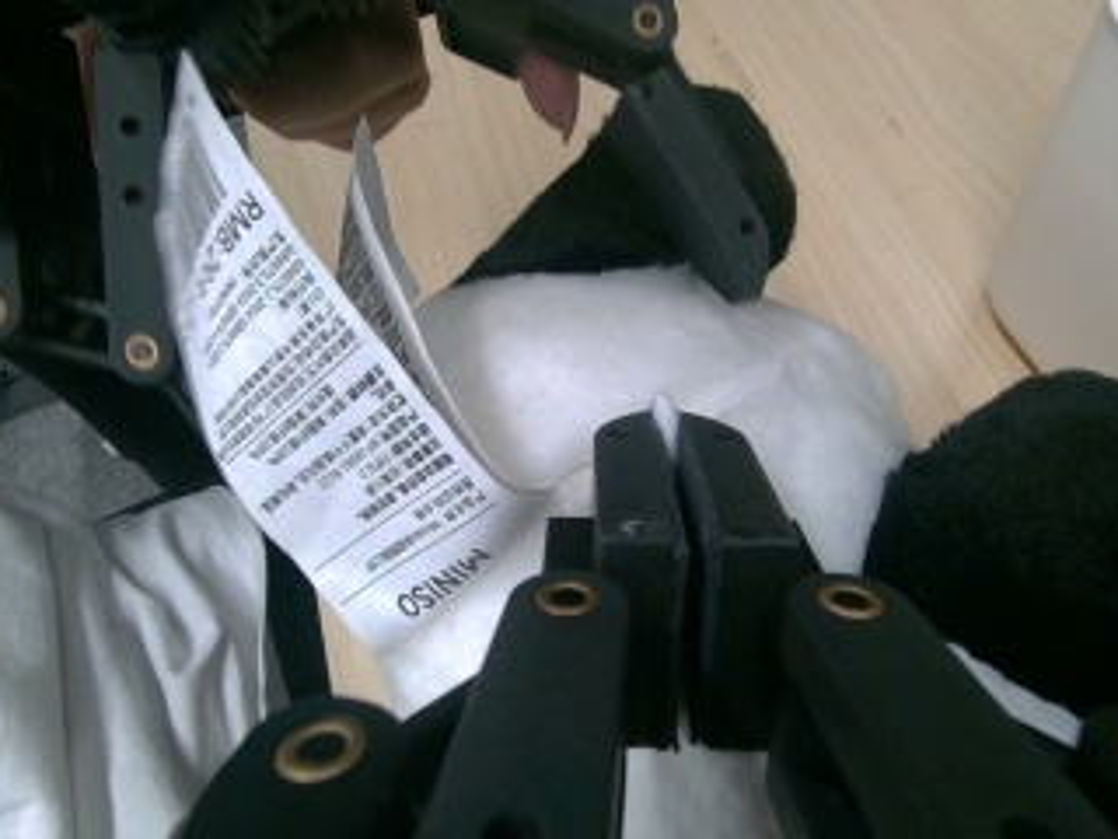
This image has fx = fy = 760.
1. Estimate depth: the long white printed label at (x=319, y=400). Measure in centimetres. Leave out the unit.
11.9
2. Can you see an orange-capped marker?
Nope
